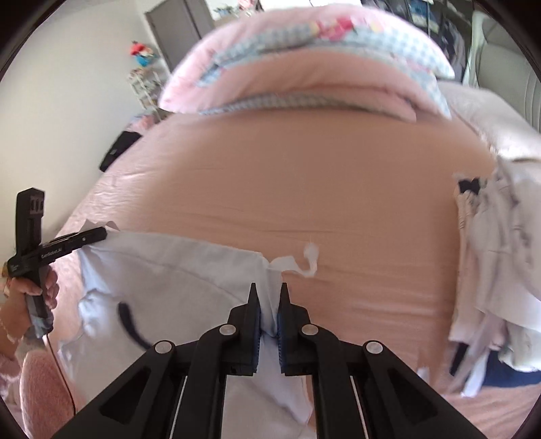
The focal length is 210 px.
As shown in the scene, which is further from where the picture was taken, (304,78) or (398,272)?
(304,78)

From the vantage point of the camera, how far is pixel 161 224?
1.132 feet

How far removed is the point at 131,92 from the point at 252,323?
2.623 metres

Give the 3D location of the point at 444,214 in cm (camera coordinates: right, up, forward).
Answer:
(23.4, 2.9, 20.8)

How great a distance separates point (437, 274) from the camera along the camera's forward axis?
0.171m

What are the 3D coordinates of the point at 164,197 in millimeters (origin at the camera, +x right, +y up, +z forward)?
(-228, 83, 402)

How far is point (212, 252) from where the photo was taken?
0.536ft

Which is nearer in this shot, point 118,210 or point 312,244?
point 312,244

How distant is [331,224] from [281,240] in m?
0.065

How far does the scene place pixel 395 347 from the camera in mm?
146

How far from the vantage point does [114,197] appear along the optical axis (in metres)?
0.512

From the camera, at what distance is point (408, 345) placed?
0.143 metres

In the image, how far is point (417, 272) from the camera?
181mm

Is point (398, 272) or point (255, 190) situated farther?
point (255, 190)

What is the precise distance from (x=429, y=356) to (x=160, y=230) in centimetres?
42.3

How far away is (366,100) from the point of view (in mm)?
376

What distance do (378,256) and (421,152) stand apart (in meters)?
0.254
